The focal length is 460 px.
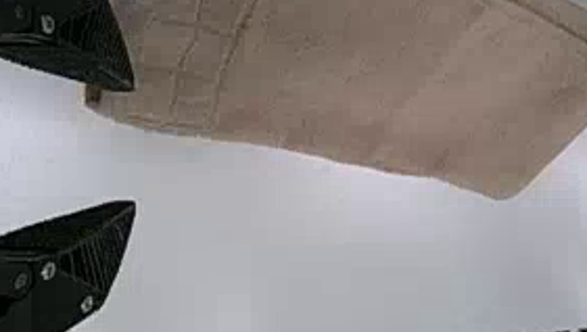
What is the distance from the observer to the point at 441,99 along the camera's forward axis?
36.6 cm

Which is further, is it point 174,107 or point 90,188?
point 90,188

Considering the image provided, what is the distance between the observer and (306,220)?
0.453 m

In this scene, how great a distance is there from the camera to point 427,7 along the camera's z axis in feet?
0.981

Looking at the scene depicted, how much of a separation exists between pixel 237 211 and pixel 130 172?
10.5 centimetres

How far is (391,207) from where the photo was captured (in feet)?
1.553

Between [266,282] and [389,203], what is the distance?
16.3 cm

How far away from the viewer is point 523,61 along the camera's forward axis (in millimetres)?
352

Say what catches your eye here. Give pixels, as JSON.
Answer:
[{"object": "stitched band", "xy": [207, 21]}]

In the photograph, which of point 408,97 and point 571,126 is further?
point 571,126

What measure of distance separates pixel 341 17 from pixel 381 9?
0.027 metres

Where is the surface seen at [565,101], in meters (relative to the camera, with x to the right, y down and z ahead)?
(0.235, -0.056, 0.389)

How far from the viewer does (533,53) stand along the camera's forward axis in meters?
0.347

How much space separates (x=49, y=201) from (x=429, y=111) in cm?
31.3

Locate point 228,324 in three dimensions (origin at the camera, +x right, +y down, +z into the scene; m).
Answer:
(-0.077, 0.189, 0.548)

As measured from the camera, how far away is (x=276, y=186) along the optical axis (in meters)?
0.410

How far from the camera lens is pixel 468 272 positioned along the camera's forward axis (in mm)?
611

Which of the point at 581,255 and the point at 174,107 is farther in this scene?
the point at 581,255
